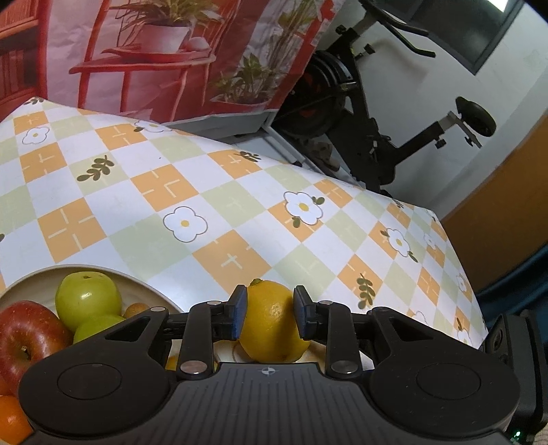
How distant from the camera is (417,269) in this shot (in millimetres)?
363

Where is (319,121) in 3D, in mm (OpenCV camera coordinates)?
(252, -550, 1189)

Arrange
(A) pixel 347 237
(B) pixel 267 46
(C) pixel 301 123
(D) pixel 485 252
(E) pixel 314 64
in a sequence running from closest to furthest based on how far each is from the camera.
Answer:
(A) pixel 347 237
(D) pixel 485 252
(B) pixel 267 46
(E) pixel 314 64
(C) pixel 301 123

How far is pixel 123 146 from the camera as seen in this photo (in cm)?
26.3

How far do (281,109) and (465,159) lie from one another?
102.9cm

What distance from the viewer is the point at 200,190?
0.273 m

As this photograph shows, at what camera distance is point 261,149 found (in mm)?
1239

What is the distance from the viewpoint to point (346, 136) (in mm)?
1155

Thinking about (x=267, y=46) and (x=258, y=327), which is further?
(x=267, y=46)

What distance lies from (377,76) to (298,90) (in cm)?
46.0

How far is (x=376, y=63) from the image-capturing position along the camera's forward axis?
1086 mm

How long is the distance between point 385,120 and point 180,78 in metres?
1.073

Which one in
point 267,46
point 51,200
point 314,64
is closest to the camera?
point 51,200

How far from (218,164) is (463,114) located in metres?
1.005

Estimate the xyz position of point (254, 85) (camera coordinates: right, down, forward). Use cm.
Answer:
(-5.8, -58.8, 91.1)

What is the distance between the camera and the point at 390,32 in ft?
3.089

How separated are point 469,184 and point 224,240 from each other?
1.388 m

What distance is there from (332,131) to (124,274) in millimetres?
1250

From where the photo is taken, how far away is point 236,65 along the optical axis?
2.505ft

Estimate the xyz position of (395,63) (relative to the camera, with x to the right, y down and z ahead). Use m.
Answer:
(0.671, -0.892, 1.023)

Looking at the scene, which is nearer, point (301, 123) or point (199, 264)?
point (199, 264)

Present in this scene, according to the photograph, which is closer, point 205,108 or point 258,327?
point 258,327

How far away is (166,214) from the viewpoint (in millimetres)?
236
